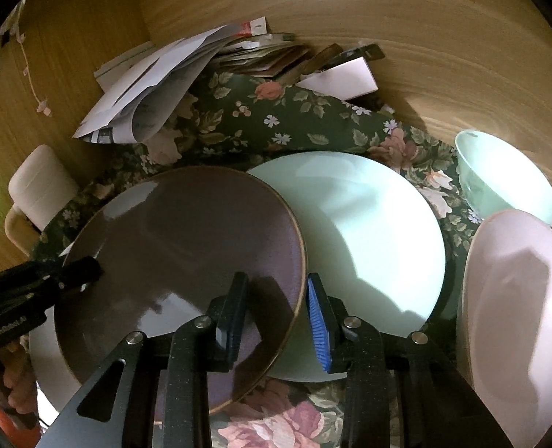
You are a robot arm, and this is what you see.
Depth reading at the surface at (x=279, y=94)? Answer: The depth is 15.5 cm.
What's the depth to the surface at (x=282, y=174)? Answer: Roughly 20.1 cm from the viewpoint.
The surface at (x=192, y=205) farther than the surface at (x=363, y=316) by? Answer: The surface at (x=192, y=205) is 5.0 cm farther back.
Compared with the surface at (x=166, y=50), is the surface at (x=455, y=162) farther from the camera? Answer: yes
what's the real distance the surface at (x=192, y=205) to the surface at (x=363, y=316) Answer: About 14.8 cm apart.
Check: the surface at (x=121, y=217) nearer than 41 cm to camera? Answer: yes
